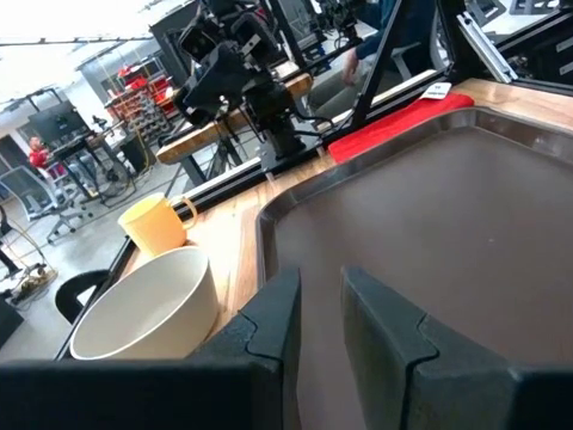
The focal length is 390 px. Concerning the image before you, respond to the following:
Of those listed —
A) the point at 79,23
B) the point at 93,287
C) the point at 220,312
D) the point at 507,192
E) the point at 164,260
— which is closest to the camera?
the point at 507,192

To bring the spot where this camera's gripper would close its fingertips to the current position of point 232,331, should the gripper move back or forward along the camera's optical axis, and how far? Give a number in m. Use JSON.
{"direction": "back", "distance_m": 0.041}

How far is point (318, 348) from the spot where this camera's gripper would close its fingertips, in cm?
24.1

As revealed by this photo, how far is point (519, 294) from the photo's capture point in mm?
279

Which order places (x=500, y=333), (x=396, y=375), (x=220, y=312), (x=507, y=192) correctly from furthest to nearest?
(x=220, y=312) → (x=507, y=192) → (x=500, y=333) → (x=396, y=375)

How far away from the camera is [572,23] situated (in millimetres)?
684

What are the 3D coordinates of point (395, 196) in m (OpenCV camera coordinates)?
(0.136, -0.023, 0.480)

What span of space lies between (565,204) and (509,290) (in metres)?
0.110

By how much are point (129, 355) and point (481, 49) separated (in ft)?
2.286

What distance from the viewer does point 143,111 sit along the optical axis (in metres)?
5.222

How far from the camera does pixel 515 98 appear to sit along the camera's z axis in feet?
1.822

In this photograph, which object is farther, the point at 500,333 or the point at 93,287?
the point at 93,287

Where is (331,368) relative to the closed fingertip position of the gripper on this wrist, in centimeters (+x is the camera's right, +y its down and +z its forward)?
(2.4, 10.2, 19.6)

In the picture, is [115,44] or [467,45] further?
[115,44]

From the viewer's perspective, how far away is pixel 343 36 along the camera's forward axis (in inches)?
67.68

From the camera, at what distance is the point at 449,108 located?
613 millimetres

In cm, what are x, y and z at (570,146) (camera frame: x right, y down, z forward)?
(27.8, -6.7, 37.3)

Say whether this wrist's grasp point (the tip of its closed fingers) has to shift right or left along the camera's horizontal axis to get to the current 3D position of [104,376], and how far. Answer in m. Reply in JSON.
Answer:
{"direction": "left", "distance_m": 0.027}

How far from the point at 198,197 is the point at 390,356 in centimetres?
78.2

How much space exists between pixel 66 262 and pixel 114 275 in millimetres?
3578

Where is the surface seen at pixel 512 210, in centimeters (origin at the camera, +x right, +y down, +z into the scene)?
(21.1, -0.4, 35.7)

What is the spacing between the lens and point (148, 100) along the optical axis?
17.086 ft

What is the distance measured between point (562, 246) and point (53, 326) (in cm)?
319.0

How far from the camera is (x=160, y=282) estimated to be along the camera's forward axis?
50.0 centimetres

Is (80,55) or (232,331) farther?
(80,55)

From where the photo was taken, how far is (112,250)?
10.983ft

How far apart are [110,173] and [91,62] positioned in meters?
1.438
